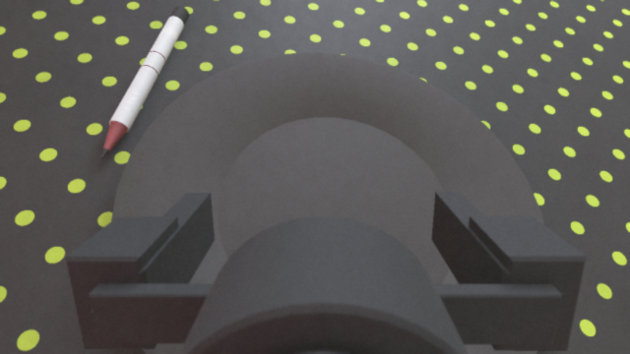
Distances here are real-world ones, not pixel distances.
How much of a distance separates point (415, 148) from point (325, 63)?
0.288 ft

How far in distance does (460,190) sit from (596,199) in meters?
0.101

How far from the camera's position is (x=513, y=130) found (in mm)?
291

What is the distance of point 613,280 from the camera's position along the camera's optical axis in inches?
9.31

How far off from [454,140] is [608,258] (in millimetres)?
117

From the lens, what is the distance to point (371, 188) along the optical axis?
0.243 meters

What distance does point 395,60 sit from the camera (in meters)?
0.314

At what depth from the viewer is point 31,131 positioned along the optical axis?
0.772ft

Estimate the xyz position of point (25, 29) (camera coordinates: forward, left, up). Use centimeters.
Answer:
(27.8, 20.3, 10.4)

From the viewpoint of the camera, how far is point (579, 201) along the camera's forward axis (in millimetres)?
265

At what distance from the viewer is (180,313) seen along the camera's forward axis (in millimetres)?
102

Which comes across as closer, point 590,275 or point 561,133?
point 590,275

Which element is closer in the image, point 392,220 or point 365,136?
point 392,220

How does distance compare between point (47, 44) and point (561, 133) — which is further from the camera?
point (561, 133)

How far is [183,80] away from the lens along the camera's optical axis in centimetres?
27.3

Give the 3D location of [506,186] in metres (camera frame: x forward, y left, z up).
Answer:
(0.247, -0.119, -0.006)

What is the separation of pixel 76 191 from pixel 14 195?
0.100 ft
